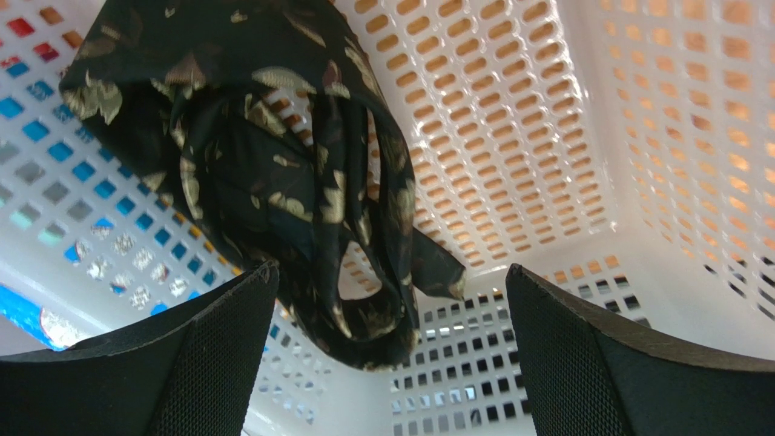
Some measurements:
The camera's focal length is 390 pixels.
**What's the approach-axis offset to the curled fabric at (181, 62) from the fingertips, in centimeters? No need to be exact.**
approx. 4 cm

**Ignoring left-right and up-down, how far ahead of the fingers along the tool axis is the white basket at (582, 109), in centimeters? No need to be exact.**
approx. 9 cm

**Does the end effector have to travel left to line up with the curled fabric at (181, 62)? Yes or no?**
yes

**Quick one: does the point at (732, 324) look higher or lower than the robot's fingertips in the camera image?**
lower

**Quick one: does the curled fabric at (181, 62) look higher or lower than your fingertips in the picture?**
higher

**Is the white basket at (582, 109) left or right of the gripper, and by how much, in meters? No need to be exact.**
0.10 m right

